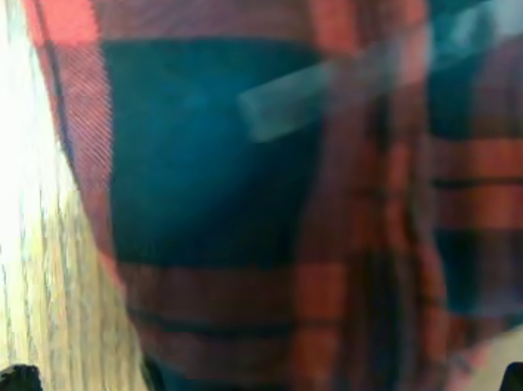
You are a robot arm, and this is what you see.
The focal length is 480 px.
Based on this wrist cam shot, is the plaid shirt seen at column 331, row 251 left of where the TCP is now?
1. No
2. Yes
Answer: 1.
How much more must the gripper move forward for its fingers to be level with the plaid shirt?
1. 12.6 centimetres
2. 1.3 centimetres
3. 2.8 centimetres
4. 5.9 centimetres
Answer: 3.
Determine the vertical component, in the gripper camera image, of the plaid shirt's offset from the gripper's pointing line. (Unit: centimetres)
Answer: Up 1.6 centimetres
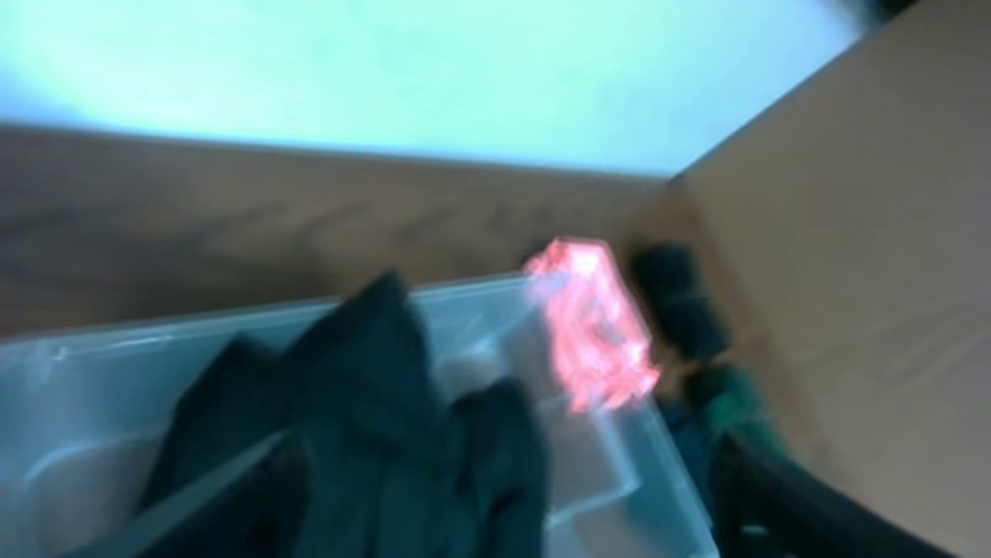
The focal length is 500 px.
Based on this wrist cam shot, is the container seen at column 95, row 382 left of where the TCP is now?
1. Yes
2. No
Answer: 1.
How much more must the gripper move forward for its fingers to be level with the container?
1. 12.9 centimetres
2. 22.9 centimetres
Answer: 1.
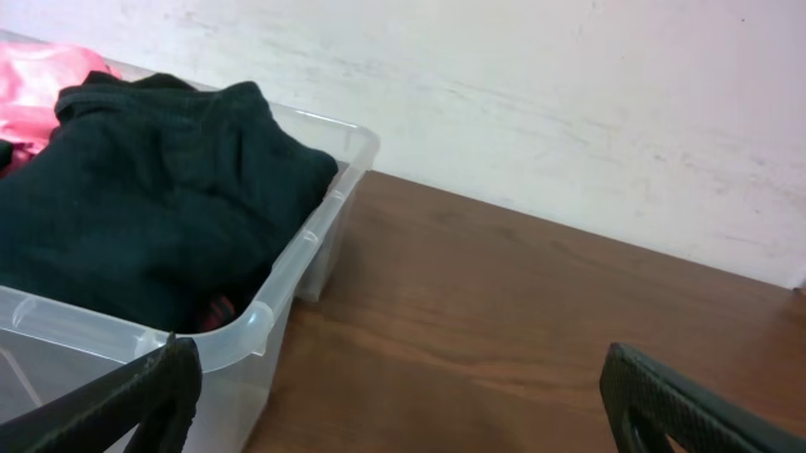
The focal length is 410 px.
Based on this wrist cam shot, is the pink garment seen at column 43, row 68 left of where the TCP is now?
1. No
2. Yes
Answer: 2.
How much more must the gripper move forward for its fingers to be level with the pink garment?
1. 11.8 centimetres
2. 25.8 centimetres
Answer: 2.
